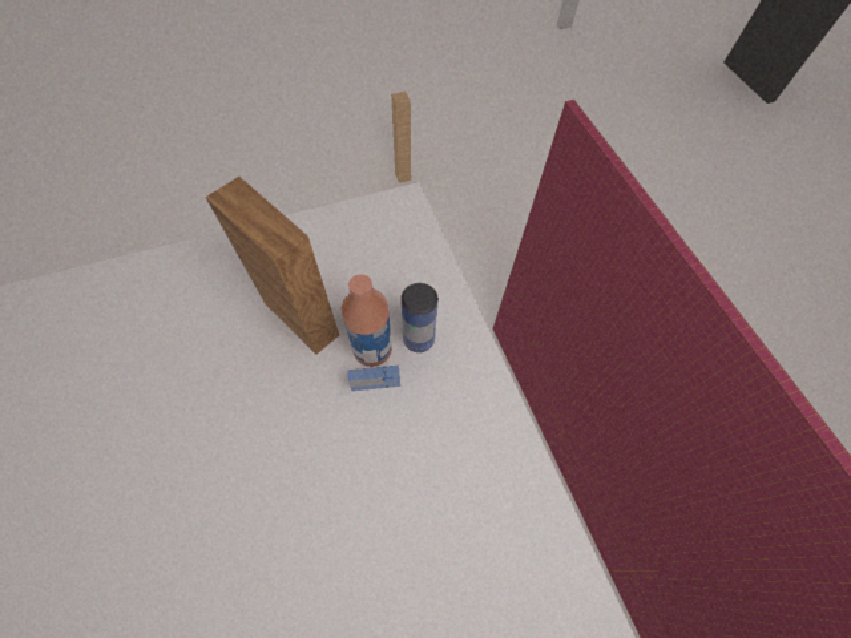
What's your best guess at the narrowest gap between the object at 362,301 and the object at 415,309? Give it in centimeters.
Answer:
1.9 centimetres
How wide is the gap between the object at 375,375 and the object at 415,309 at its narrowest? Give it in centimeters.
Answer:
4.4 centimetres
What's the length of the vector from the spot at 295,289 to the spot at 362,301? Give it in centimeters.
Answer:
8.5 centimetres
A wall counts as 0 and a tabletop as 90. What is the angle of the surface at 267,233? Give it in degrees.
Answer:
90°
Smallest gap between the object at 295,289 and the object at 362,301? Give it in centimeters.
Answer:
2.8 centimetres
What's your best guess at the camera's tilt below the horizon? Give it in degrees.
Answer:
61°
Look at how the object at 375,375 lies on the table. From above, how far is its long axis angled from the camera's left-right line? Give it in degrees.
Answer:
7°
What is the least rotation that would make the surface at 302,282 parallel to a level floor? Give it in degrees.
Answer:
90°
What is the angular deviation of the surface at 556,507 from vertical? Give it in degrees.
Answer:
90°
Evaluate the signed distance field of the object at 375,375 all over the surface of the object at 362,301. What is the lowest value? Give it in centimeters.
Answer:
1.9 centimetres
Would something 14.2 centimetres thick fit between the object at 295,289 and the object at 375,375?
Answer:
no
